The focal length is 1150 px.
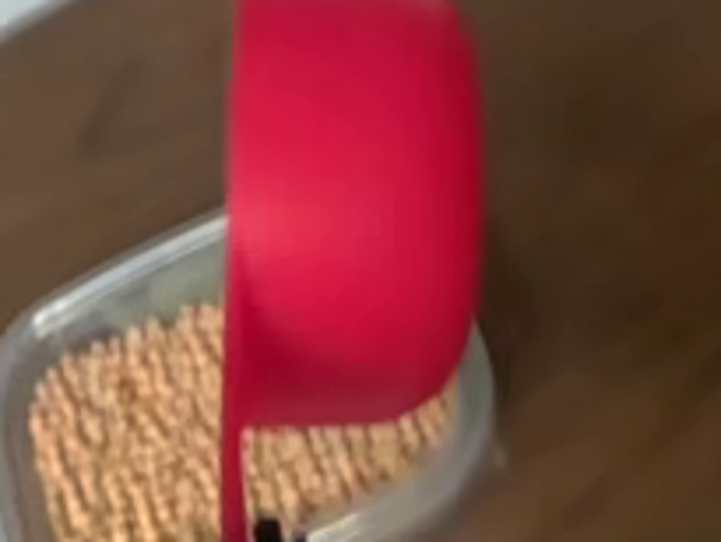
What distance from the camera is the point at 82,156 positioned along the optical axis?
1.639ft

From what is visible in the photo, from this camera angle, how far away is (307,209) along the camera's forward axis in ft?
0.32

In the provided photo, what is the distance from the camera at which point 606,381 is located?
391 millimetres

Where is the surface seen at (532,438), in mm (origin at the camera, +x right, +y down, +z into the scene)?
(56, 55, 389)

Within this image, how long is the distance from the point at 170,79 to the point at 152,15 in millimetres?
42

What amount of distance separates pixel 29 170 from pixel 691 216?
28.1cm

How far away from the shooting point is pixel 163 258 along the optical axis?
1.228ft

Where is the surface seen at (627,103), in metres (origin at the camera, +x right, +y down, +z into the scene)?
(0.098, -0.062, 0.439)

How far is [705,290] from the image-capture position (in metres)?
0.40

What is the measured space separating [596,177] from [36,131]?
9.91 inches

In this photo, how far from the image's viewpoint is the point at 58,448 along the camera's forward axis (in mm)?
370

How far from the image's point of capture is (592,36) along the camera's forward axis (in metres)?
0.46

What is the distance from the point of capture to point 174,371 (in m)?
0.38

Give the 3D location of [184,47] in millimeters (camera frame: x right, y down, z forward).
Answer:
(-81, -102, 513)

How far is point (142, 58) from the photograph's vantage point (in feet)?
1.70

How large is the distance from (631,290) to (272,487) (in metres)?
0.14

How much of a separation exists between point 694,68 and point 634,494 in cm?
16.3

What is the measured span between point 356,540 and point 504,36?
23.3 cm
